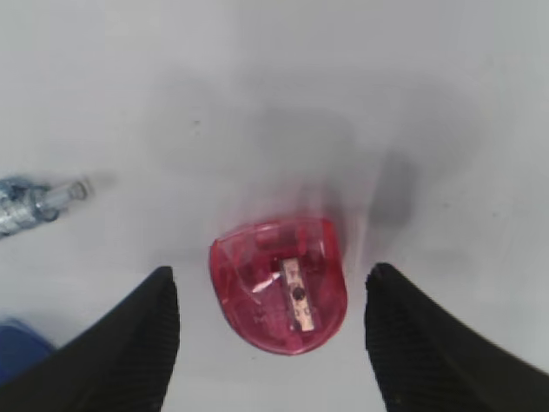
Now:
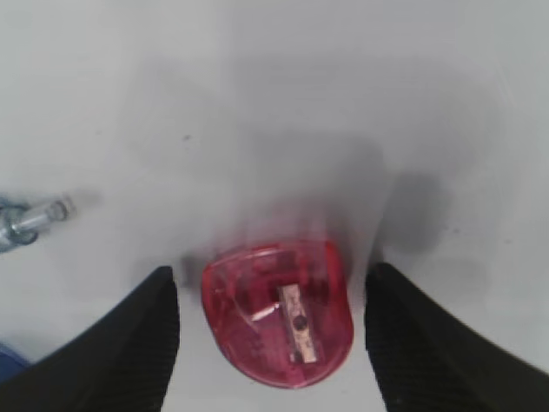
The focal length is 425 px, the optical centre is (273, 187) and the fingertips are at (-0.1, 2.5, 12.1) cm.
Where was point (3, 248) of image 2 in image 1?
[28, 224]
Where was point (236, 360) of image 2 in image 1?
[240, 327]
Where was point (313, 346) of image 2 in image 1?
[310, 314]
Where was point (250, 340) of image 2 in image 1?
[253, 308]
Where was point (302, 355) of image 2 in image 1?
[301, 323]
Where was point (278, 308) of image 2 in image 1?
[279, 278]
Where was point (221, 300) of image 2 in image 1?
[227, 272]
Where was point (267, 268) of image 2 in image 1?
[269, 243]
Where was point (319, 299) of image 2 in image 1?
[316, 270]
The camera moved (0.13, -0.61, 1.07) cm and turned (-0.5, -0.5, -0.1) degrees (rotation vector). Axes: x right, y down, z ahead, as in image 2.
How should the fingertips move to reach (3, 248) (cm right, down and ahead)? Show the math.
Same point in image 1: (28, 224)
Lens distortion: small
Without the rotation = (28, 224) rotated by (0.5, 0.5, 0.1) degrees = (33, 220)
Disparity in x = 33 - 3 = 30 px
Pixels from centre = 33 - 273 = -240 px
Depth = (focal length · move right - pixels from centre · move ahead) / disparity = (425 · 0.13 - (-240) · 1.07) / 30 = (55.25 - (-256.8)) / 30 = 312.05 / 30 = 10.4 cm
Right of the camera = (x - centre x) · depth / focal length = (3 - 273) · 10.4 / 425 = -6.6 cm
Down from the camera = (y - centre y) · depth / focal length = (248 - 187) · 10.4 / 425 = 1.5 cm
Offset = (right, down, depth) - fingertips = (-6.6, 1.5, 10.4) - (-0.1, 2.5, 12.1) = (-6.5, -1.0, -1.7) cm
Would closing now pinch that exact spot? no
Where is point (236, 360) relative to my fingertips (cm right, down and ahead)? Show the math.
Same point in image 1: (240, 327)
Lens distortion: small
Without the rotation = (240, 327) rotated by (0.5, 0.5, 0.1) degrees = (244, 323)
Disparity in y = 323 - 360 = -37 px
Pixels from centre = 323 - 187 = 136 px
Depth = (focal length · move down - pixels from centre · move ahead) / disparity = (425 · (-0.61) - 136 · 1.07) / (-37) = (-259.25 - 145.52) / (-37) = -404.77 / (-37) = 10.9 cm
Right of the camera = (x - centre x) · depth / focal length = (236 - 273) · 10.9 / 425 = -0.9 cm
Down from the camera = (y - centre y) · depth / focal length = (360 - 187) · 10.9 / 425 = 4.4 cm
Offset = (right, down, depth) - fingertips = (-0.9, 4.4, 10.9) - (-0.1, 2.5, 12.1) = (-0.8, 1.9, -1.2) cm
Would closing now pinch that exact spot? maybe
